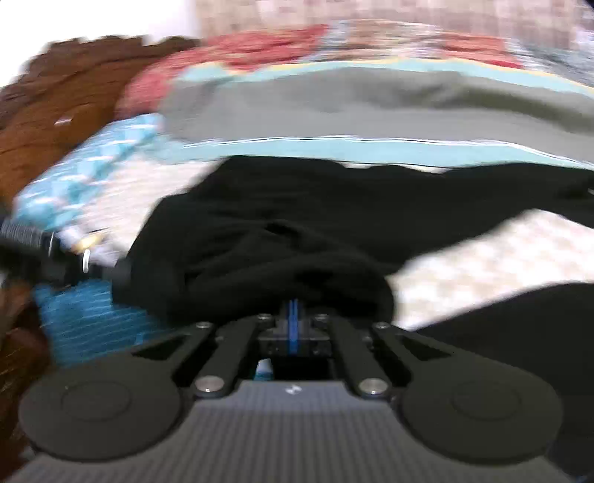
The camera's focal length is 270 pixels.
the spot at (350, 75) or the spot at (112, 57) nearer to camera
[A] the spot at (350, 75) [B] the spot at (112, 57)
A

Camera-to-spot at (90, 172) range?
[A] 144.8 cm [B] 222.6 cm [C] 94.2 cm [D] 61.3 cm
D

Which has the larger distance to the camera, the spot at (464, 281) or the spot at (163, 367)?
[A] the spot at (464, 281) [B] the spot at (163, 367)
A

Give the 3D distance separating the spot at (112, 57) and the spot at (350, 75).
[A] 159.4 cm [B] 101.8 cm [C] 249.5 cm [D] 65.0 cm
B

Tell me the distance from the viewpoint to the spot at (305, 13).
[A] 155.0 cm [B] 100.5 cm [C] 42.2 cm [D] 65.1 cm
B

From where this photo was taken, how far away is the spot at (249, 126)?
[A] 65.1 cm [B] 106.0 cm [C] 281.0 cm [D] 172.6 cm
A

